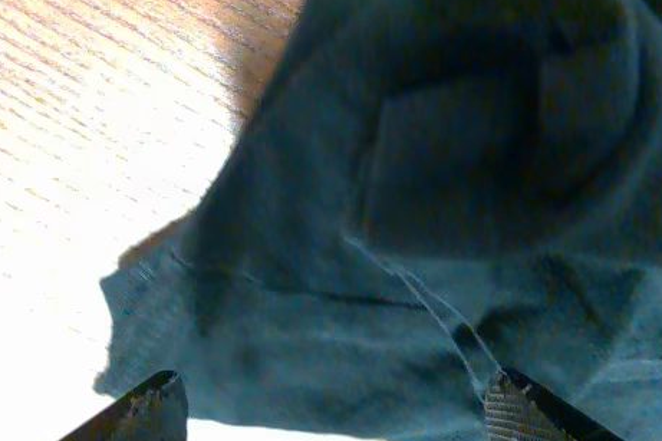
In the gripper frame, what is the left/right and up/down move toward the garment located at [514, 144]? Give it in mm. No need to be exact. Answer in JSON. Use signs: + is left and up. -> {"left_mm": -43, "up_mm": 42}
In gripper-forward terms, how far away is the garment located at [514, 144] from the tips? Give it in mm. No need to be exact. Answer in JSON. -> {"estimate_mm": 38}
